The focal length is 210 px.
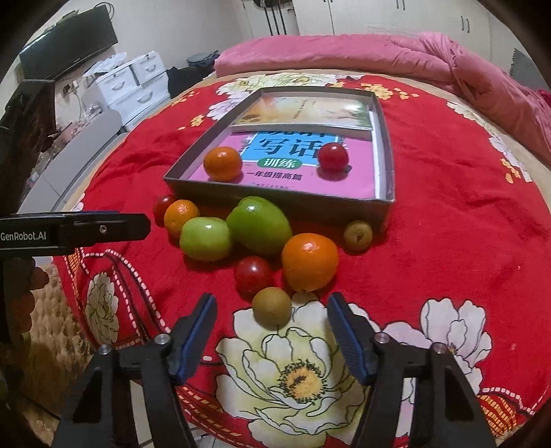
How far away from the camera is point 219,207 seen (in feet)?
0.672

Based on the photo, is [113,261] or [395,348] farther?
[113,261]

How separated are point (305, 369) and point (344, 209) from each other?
115 millimetres

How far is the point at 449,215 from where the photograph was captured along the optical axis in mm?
150

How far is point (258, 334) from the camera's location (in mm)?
136

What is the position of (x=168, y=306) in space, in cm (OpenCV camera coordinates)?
(-8.8, 5.5, 15.7)

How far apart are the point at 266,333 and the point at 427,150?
278 millimetres

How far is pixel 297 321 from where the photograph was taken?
13.6 cm

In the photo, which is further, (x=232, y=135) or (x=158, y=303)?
(x=232, y=135)

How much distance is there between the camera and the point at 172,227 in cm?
18.3

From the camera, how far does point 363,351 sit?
6.9 centimetres

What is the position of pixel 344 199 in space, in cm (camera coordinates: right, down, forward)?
(5.0, -3.0, 14.1)

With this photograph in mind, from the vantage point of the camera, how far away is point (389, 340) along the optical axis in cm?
7.0

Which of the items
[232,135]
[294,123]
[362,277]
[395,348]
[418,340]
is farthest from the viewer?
[232,135]

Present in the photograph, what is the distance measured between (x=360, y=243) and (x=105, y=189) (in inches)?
15.73

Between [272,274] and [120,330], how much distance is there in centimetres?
16.5

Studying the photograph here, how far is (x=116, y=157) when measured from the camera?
0.355 metres
